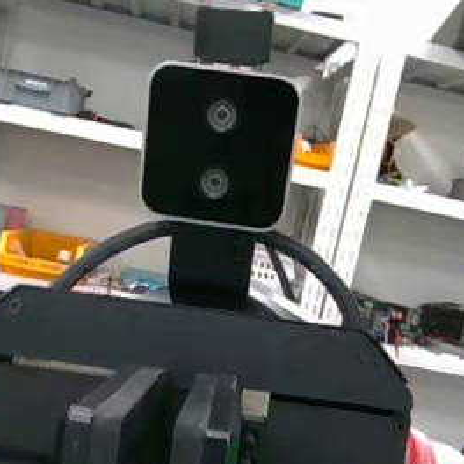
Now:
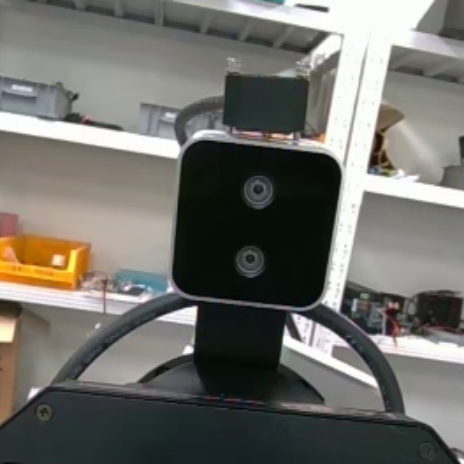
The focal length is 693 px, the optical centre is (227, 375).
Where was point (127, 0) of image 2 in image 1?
[144, 0]
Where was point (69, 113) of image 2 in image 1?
[82, 109]
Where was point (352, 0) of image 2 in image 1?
[368, 10]
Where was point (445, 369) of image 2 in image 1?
[446, 381]
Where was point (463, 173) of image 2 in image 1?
out of view
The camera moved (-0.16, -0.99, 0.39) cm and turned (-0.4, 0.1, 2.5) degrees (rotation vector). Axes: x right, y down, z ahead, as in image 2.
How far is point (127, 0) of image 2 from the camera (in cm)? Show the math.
Same point in image 1: (144, 0)
Lens distortion: small
Corrected for the turn = (144, 0) rotated by (0.4, -0.1, -2.5) degrees = (126, -2)
Disparity in y = -2 - 0 = -2 px, too small to triangulate
Depth ≈ 221.1 cm
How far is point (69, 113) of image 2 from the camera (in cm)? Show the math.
Same point in image 1: (82, 109)
Lens distortion: small
Corrected for the turn = (82, 109) rotated by (0.4, -0.1, -2.5) degrees = (69, 110)
Disparity in y = 110 - 113 = -3 px, too small to triangulate
Depth ≈ 228.3 cm
